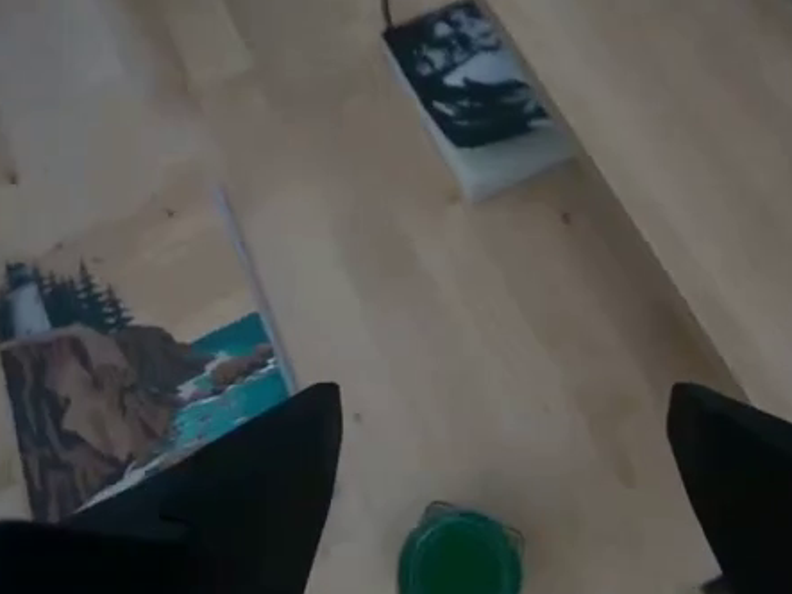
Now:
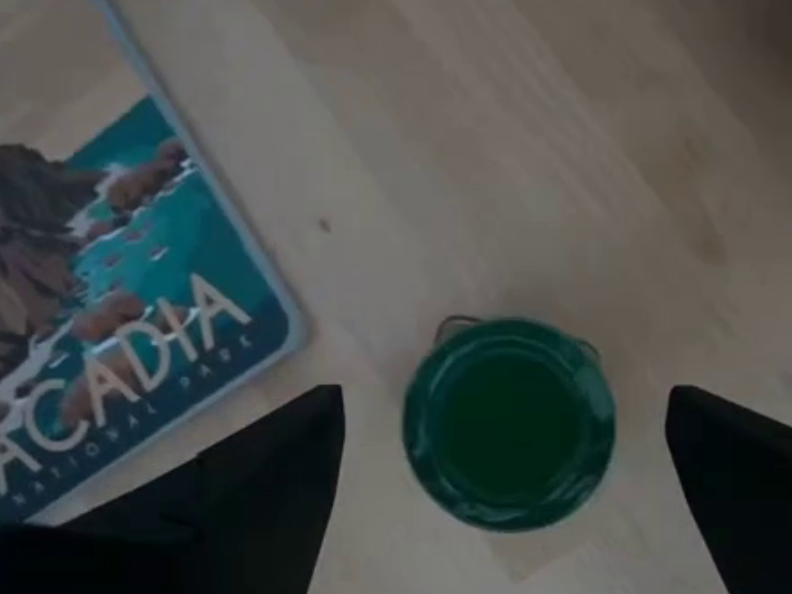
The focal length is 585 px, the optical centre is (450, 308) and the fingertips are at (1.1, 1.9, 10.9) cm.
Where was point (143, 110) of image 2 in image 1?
[250, 320]
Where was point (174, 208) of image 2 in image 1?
[256, 389]
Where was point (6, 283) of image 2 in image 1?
[123, 422]
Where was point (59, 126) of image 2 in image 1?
[191, 320]
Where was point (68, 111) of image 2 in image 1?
[200, 312]
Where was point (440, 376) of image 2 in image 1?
[423, 539]
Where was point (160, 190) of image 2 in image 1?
[249, 375]
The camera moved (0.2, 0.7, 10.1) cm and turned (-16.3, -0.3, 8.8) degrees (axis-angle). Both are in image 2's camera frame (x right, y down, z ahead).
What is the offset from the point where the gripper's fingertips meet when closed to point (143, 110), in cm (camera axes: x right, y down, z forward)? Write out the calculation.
Match in image 1: (250, 320)
Lens distortion: small
With the camera's turn undone = (250, 320) rotated by (16.3, 0.3, -8.8) degrees = (239, 182)
Parallax in x = 239 - 143 = 96 px
Pixels from centre = 239 - 450 = -211 px
Depth = (focal length * move right - pixels from centre * move ahead) / parallax = (585 * 0.2 - (-211) * 10.1) / 96 = (117 - (-2131.1)) / 96 = 2248.1 / 96 = 23.4 cm
Right of the camera = (x - centre x) * depth / focal length = (143 - 450) * 23.4 / 585 = -12.3 cm
Down from the camera = (y - centre y) * depth / focal length = (110 - 308) * 23.4 / 585 = -7.9 cm
Offset = (right, down, depth) - fingertips = (-12.3, -7.9, 23.4) - (1.1, 1.9, 10.9) = (-13.4, -9.8, 12.5) cm
Between the fingers? no
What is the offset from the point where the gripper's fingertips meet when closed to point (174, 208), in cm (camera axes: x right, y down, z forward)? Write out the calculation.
Match in image 1: (256, 389)
Lens distortion: small
With the camera's turn undone = (256, 389) rotated by (16.3, 0.3, -8.8) degrees = (262, 251)
Parallax in x = 262 - 174 = 88 px
Pixels from centre = 262 - 450 = -188 px
Depth = (focal length * move right - pixels from centre * move ahead) / parallax = (585 * 0.2 - (-188) * 10.1) / 88 = (117 - (-1898.8)) / 88 = 2015.8 / 88 = 22.9 cm
Right of the camera ~ -11.0 cm
Down from the camera ~ -4.0 cm
Offset = (right, down, depth) - fingertips = (-11.0, -4.0, 22.9) - (1.1, 1.9, 10.9) = (-12.1, -5.9, 12.0) cm
Between the fingers? no
